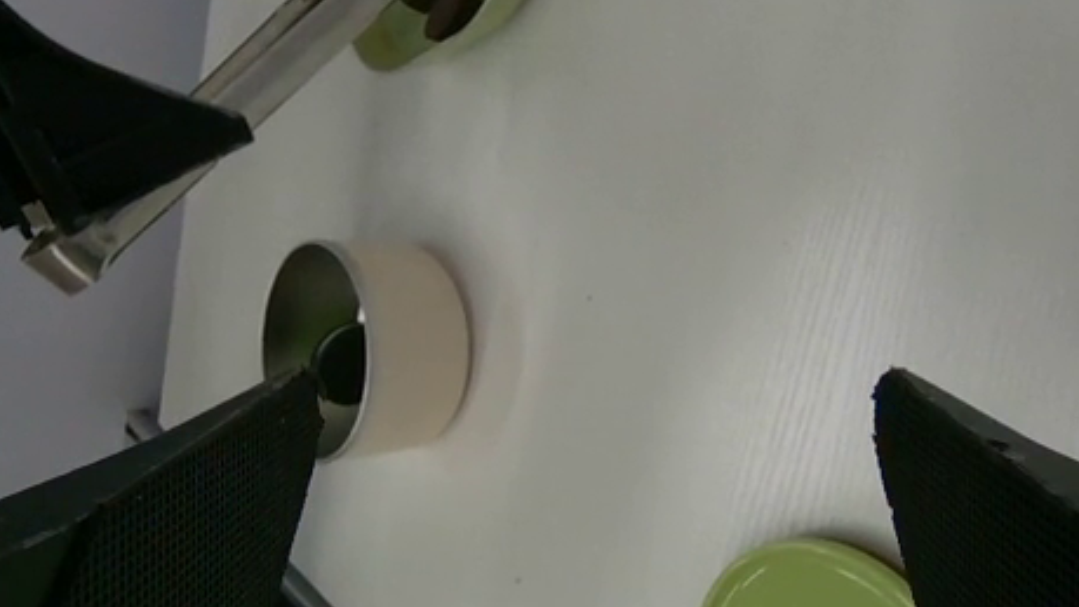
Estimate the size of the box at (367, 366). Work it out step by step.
Actual size ~ 10.5 cm
Edges: (367, 243), (367, 455)
Size in the image = 455 - 243 = 212 px
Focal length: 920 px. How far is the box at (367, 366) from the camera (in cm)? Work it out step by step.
Distance from the camera = focal length * actual size / size in the image = 920 * 10.5 / 212 = 45.6 cm
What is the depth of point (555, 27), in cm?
44.3
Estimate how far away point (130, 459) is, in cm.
10.6
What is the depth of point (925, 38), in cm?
31.3
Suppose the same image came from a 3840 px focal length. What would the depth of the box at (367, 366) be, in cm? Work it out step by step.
Distance from the camera = focal length * actual size / size in the image = 3840 * 10.5 / 212 = 190.2 cm
